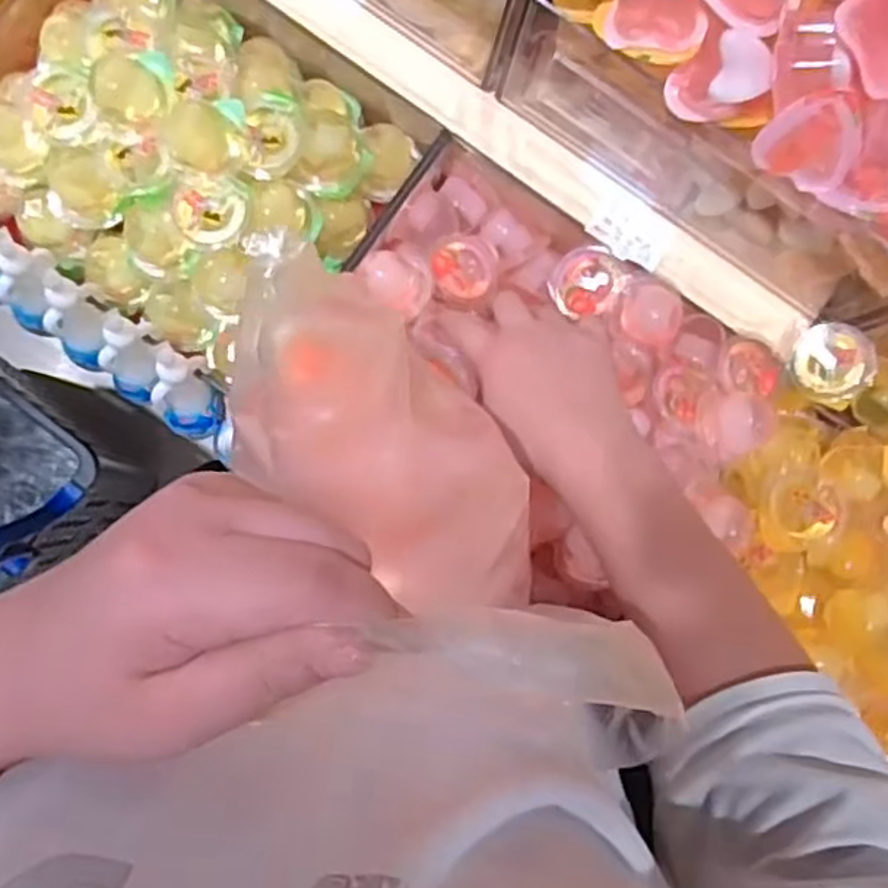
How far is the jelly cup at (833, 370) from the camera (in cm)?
61.7
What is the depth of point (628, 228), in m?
0.627
